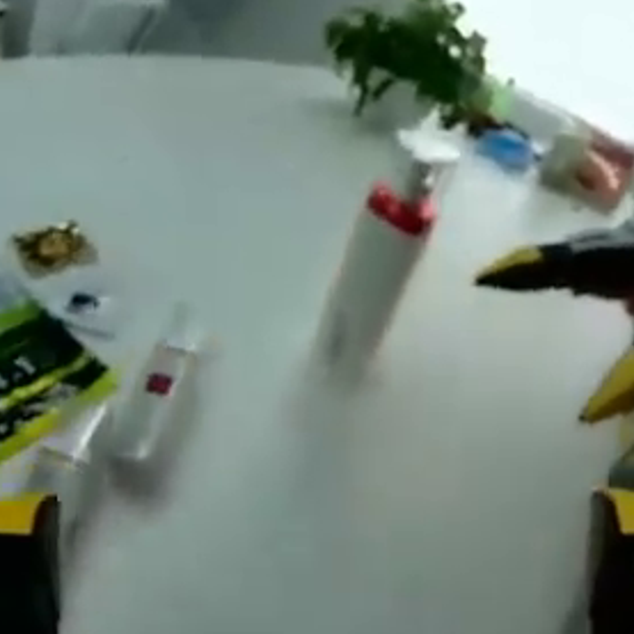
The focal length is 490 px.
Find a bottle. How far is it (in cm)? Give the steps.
Pixel: (397, 218)
Endpoints: (351, 238), (414, 264)
Apparent size = sqrt((414 - 351)^2 + (264 - 238)^2) = 68 px
Physical size ≈ 4.1 cm
Distance = focal length * physical size / apparent size = 490 * 4.1 / 68 = 29.5 cm
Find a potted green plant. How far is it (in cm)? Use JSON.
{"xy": [413, 62], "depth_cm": 89.1}
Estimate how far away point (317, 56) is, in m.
2.70
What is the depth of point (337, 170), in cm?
70.6
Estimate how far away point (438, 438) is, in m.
0.31
